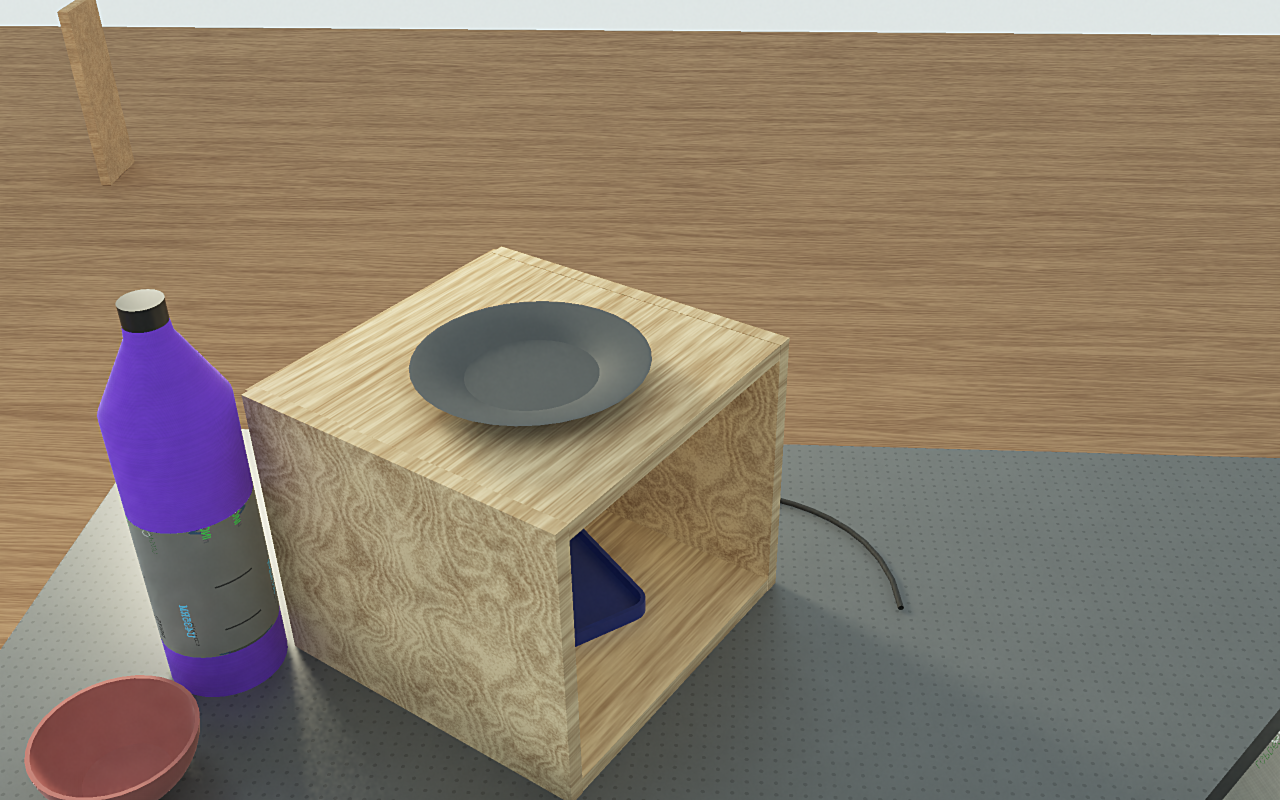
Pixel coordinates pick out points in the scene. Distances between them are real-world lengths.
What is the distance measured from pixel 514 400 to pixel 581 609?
22.6cm

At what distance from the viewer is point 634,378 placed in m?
0.864

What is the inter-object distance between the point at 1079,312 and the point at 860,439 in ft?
2.742

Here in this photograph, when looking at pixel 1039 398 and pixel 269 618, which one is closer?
pixel 269 618

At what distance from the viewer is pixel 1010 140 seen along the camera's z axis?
13.831 feet

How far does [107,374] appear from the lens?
3.052 meters

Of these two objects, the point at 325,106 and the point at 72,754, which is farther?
the point at 325,106

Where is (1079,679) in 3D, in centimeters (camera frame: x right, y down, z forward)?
(32.8, 20.9, 96.4)

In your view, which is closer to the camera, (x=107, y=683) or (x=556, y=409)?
(x=556, y=409)

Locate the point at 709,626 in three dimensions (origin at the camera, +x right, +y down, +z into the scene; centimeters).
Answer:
(5.4, 17.5, 100.0)

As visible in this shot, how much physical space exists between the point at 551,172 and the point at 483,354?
3.205 metres

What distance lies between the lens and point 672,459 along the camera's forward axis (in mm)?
1047

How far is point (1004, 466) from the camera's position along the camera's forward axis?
1.193 metres

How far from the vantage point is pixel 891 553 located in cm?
109.0

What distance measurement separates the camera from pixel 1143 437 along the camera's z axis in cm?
277.5

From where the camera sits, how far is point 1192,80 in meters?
4.680

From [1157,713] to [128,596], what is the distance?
0.806 meters

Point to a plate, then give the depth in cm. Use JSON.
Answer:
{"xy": [530, 363], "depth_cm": 90.3}
